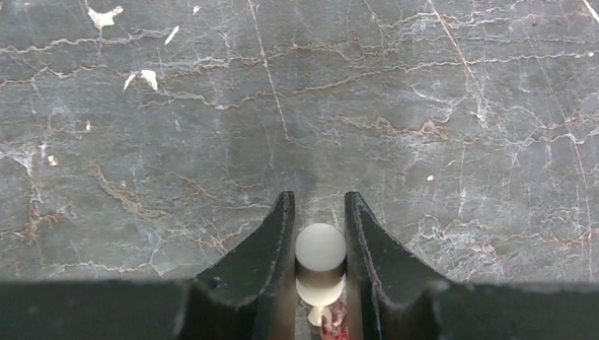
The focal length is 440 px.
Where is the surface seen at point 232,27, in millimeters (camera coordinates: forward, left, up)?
(165, 25, 54)

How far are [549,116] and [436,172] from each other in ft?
0.23

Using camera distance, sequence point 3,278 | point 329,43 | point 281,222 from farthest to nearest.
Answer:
1. point 329,43
2. point 3,278
3. point 281,222

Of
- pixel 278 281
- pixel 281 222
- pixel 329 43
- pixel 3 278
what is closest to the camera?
pixel 278 281

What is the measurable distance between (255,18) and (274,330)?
0.13 m

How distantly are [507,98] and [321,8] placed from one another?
99mm

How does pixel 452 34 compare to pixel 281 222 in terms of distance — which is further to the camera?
pixel 452 34

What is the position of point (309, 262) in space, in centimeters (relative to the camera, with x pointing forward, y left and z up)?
(12.4, -0.3, -2.6)

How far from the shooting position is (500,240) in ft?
0.68

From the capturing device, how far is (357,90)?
180mm

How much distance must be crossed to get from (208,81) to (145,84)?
2.2 centimetres

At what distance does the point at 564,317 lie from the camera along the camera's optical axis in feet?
0.10

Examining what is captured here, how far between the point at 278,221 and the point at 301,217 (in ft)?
0.21

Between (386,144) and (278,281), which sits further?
(386,144)

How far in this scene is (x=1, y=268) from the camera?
151mm

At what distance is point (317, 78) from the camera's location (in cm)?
17.5

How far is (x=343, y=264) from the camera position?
12.5cm

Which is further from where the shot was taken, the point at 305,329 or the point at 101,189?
the point at 305,329

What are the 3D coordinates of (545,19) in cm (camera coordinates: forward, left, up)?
(20.5, -12.2, 7.4)

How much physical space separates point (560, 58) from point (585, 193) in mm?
71

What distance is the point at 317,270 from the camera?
123mm

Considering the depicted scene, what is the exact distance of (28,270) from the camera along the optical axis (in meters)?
0.15

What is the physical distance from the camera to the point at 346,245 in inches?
4.53
